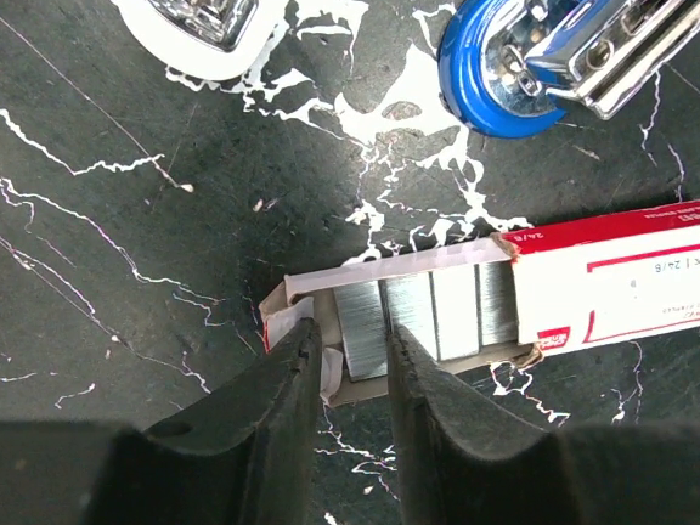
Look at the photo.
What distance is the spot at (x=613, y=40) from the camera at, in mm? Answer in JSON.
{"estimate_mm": 102}
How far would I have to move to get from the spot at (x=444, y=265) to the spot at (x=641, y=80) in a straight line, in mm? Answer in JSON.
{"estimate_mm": 60}
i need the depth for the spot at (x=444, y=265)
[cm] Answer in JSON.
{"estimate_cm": 13.7}
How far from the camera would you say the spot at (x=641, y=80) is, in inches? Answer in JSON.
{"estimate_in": 3.9}
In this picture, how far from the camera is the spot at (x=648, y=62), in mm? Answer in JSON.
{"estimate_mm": 101}
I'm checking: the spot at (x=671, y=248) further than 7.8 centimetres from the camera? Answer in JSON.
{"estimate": true}
